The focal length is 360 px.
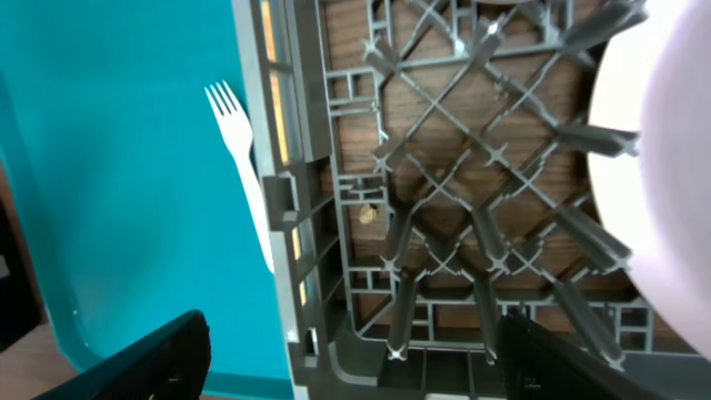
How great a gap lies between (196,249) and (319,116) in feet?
0.59

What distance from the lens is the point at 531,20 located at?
0.706ft

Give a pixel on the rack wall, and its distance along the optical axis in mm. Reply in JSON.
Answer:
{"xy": [277, 223], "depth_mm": 190}

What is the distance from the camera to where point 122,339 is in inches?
14.76

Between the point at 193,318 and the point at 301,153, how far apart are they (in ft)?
0.45

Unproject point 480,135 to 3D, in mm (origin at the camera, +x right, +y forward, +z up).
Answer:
(85, 239, 42)

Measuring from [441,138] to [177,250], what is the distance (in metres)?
0.25

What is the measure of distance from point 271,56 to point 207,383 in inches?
12.49

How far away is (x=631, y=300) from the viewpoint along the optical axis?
9.20 inches

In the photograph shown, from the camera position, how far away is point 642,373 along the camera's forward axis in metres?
0.22

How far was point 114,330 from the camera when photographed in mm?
374

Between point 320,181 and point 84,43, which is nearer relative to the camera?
point 320,181

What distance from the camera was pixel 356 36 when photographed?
24.6 centimetres

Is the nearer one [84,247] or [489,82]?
[489,82]

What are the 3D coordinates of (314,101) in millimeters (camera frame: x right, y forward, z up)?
(-23, 226, 61)

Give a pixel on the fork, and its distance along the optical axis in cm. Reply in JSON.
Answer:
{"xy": [244, 167], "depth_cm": 28.3}

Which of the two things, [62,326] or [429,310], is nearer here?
[429,310]

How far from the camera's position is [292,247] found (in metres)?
0.19

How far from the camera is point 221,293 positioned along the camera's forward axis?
12.94 inches
